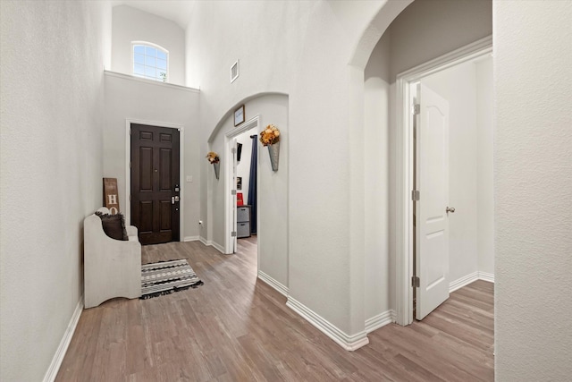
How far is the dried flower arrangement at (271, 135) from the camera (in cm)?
289.6
